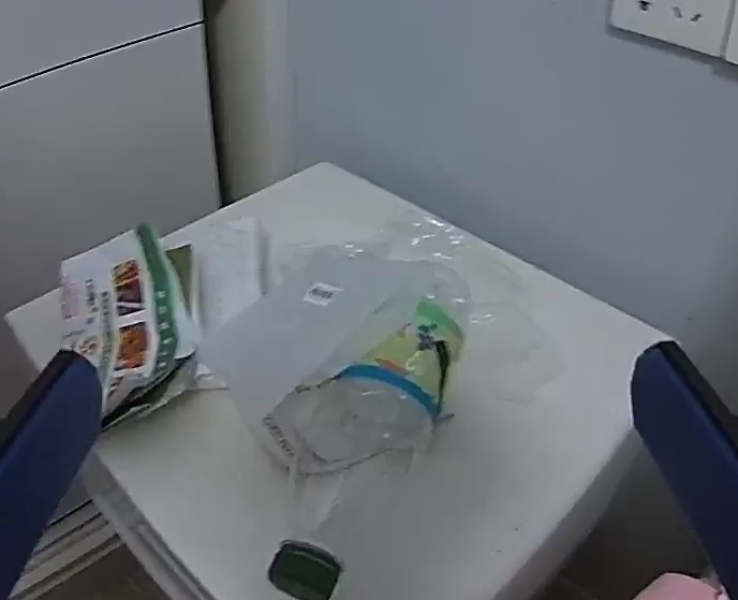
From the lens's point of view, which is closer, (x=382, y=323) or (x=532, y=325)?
(x=382, y=323)

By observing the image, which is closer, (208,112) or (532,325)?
(532,325)

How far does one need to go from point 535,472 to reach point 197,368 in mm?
215

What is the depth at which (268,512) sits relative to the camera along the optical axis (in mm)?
354

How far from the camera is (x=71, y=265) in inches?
17.52

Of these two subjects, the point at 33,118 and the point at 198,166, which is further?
the point at 198,166

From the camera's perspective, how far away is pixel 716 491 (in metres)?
0.083

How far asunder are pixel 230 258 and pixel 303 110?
0.284m

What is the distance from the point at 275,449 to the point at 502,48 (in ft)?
1.118

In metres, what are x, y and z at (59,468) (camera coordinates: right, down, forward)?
(-0.048, 0.028, 0.094)

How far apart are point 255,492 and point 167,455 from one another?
59 mm

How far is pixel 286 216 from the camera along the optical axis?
0.571 m

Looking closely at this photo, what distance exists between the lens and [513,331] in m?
0.465

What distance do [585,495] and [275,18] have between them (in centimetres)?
51.6

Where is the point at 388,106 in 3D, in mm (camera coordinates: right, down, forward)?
(19, -178, 594)

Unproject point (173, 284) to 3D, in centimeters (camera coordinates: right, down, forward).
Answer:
(-12.9, -0.8, 42.5)

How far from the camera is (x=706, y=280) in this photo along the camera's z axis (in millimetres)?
458

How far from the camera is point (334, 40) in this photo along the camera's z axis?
59.7 cm

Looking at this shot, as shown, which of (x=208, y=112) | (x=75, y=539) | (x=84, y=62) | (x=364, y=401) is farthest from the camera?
(x=75, y=539)

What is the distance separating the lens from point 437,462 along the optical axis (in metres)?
0.385

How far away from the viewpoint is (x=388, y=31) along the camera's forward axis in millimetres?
548

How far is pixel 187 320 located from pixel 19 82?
0.278 m

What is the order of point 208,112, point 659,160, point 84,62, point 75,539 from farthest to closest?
point 75,539 → point 208,112 → point 84,62 → point 659,160
